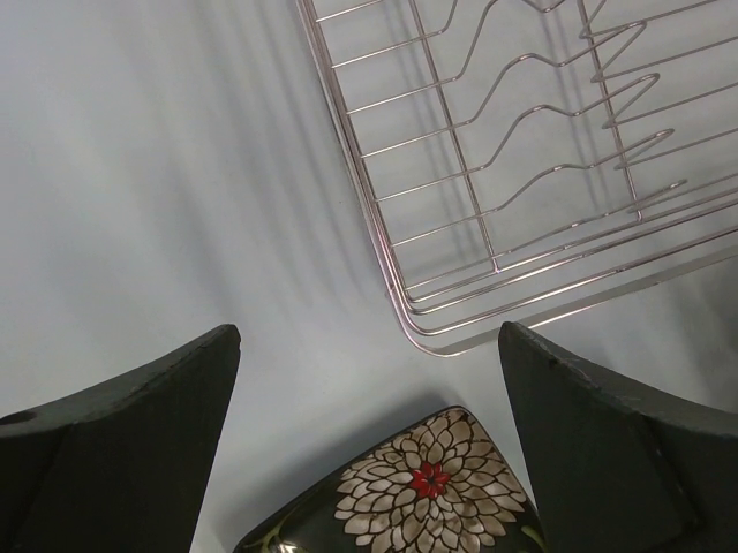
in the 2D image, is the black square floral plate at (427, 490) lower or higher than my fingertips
lower
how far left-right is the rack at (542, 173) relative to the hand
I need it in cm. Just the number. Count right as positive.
+12.5
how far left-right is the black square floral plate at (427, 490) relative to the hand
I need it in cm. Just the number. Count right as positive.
+4.1
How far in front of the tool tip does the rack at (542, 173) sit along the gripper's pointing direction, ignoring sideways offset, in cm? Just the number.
18.3
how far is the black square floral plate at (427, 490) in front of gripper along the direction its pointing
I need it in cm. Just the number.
0.8
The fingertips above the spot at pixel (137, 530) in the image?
yes
